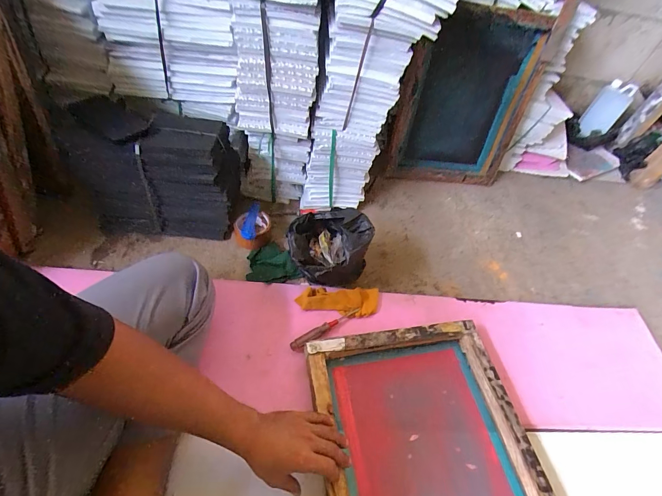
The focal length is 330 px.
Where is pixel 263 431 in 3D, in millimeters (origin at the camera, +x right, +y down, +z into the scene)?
(-95, 255, 461)

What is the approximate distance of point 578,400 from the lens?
66.0cm

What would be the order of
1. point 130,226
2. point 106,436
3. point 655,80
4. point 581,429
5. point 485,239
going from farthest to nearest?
point 655,80
point 485,239
point 130,226
point 581,429
point 106,436

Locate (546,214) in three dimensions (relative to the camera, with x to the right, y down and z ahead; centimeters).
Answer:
(63.8, -9.9, 97.9)

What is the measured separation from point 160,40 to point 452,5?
55.2 centimetres

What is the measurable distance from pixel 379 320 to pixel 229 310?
1.049ft

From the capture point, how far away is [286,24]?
0.576 m

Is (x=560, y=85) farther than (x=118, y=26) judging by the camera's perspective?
Yes

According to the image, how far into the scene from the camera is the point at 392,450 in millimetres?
574

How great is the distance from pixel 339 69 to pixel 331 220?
0.975ft

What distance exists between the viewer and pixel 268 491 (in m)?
0.503

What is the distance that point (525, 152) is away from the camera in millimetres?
1042

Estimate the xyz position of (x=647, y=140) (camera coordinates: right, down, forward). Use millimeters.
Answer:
(1036, -352, 1084)

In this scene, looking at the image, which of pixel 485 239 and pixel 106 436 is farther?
pixel 485 239

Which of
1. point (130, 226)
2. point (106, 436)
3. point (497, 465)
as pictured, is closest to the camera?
point (106, 436)

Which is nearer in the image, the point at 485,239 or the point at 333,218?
the point at 333,218

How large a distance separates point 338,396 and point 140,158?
60.6cm

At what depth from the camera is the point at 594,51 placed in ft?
3.371

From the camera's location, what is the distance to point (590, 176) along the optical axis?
1085 mm

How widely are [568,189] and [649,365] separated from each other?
0.569 meters

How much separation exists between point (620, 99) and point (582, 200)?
33.6cm

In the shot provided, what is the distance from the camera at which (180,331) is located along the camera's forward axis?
516 millimetres

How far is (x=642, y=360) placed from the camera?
0.718m
